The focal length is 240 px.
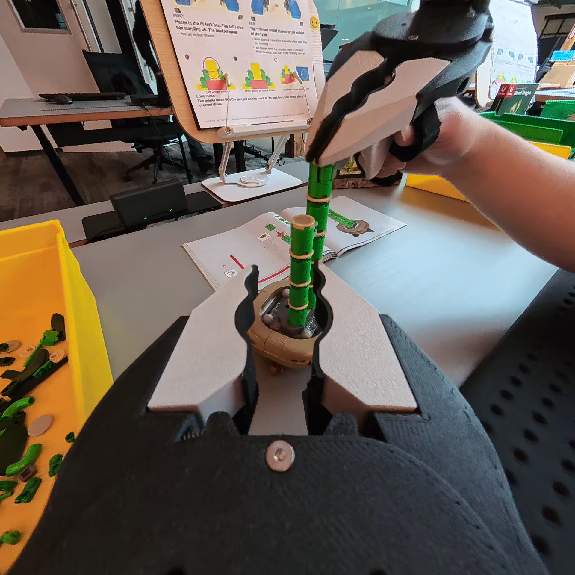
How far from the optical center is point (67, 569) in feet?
0.123

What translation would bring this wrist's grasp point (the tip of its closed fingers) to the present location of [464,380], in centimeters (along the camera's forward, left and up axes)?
(8.8, -17.7, -10.7)

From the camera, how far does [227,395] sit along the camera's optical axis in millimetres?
68

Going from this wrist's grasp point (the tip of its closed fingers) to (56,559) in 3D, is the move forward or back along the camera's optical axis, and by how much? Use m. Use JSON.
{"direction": "back", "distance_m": 0.114}

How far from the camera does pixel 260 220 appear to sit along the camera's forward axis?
0.458 meters

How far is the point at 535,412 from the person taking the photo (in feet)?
0.654

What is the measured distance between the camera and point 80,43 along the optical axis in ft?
8.939

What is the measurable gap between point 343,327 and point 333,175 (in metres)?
0.114

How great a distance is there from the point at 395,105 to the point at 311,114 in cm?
46.7

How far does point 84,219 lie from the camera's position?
468 mm

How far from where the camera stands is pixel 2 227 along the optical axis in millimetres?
441

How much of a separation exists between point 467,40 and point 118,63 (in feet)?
10.520

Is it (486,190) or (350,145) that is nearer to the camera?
(350,145)

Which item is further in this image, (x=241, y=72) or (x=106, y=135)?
(x=106, y=135)

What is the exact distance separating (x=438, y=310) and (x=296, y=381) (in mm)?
209

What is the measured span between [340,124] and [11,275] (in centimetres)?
35.3

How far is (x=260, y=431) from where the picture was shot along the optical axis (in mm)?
205

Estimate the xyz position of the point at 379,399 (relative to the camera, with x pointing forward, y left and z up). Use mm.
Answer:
(64, -25, -30)

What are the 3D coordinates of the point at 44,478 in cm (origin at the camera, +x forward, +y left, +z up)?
(17.6, 17.7, -13.9)

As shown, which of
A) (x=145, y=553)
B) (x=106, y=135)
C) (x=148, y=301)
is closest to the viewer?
(x=145, y=553)

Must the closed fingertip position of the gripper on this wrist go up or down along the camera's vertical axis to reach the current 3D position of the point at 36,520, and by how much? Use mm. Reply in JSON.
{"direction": "down", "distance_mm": 169}

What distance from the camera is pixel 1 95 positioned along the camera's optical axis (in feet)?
8.951

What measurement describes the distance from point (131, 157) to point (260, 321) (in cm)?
402.4

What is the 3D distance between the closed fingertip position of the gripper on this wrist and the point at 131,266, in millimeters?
318

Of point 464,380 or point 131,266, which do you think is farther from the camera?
point 131,266

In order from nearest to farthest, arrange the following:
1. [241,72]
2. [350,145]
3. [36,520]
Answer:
1. [350,145]
2. [36,520]
3. [241,72]

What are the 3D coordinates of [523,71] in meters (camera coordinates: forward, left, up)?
(1.106, -1.080, 0.990)
